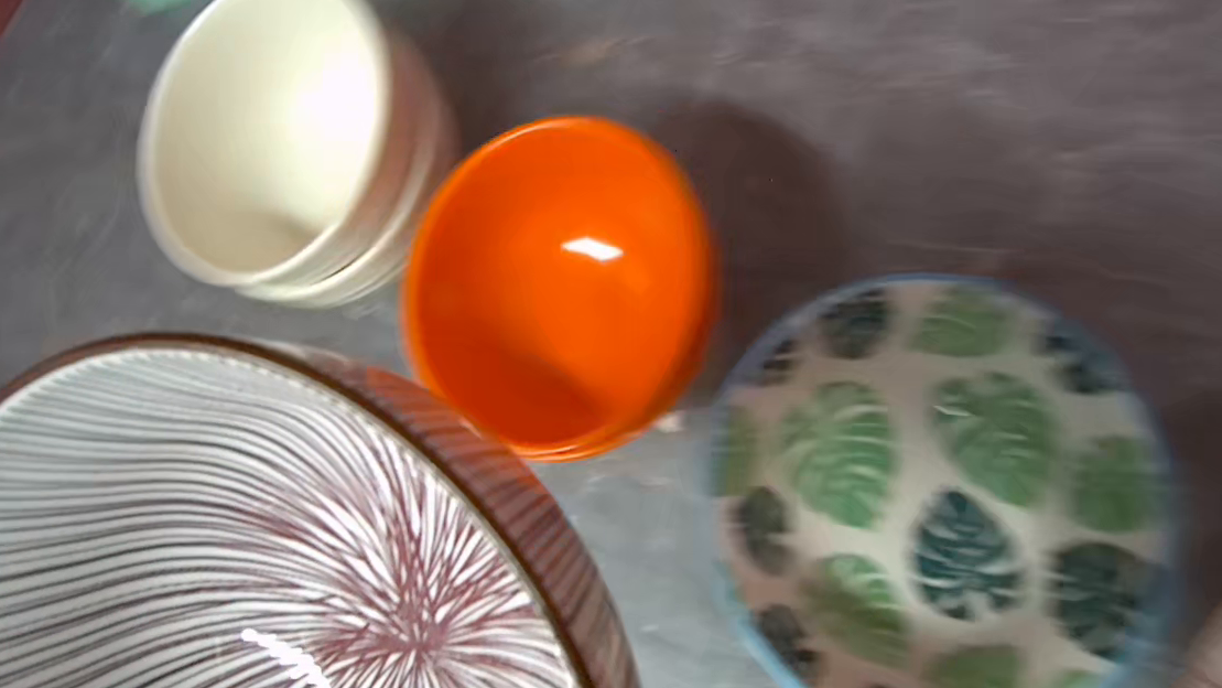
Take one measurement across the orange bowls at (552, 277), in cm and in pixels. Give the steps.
Real span ≈ 11.4 cm
Endpoints: (434, 198), (697, 374)
Apparent span = √((697 − 434)² + (374 − 198)²) = 316 px
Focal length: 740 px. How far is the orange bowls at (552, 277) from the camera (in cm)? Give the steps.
Depth = focal length × real span ÷ apparent span = 740 × 11.4 ÷ 316 = 26.7 cm
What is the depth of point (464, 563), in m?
0.13
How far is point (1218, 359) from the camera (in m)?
0.25
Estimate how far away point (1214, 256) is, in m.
0.26
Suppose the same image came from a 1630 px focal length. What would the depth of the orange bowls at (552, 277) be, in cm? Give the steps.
Depth = focal length × real span ÷ apparent span = 1630 × 11.4 ÷ 316 = 58.8 cm
